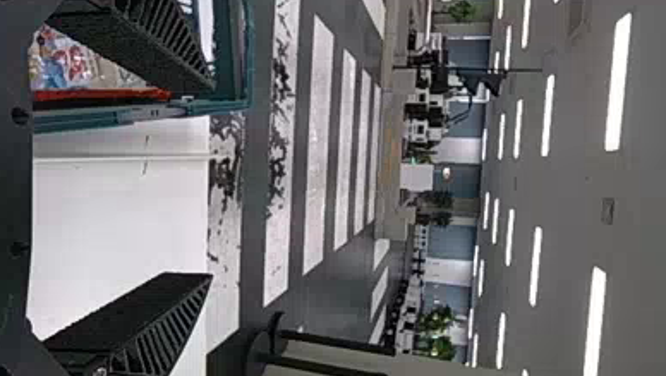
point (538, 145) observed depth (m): 6.29
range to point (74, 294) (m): 0.42
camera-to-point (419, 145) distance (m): 10.19
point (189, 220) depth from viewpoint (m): 0.60
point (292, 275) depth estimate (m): 3.06
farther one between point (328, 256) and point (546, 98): point (546, 98)
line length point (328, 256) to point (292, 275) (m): 0.97
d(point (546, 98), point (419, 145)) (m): 4.51
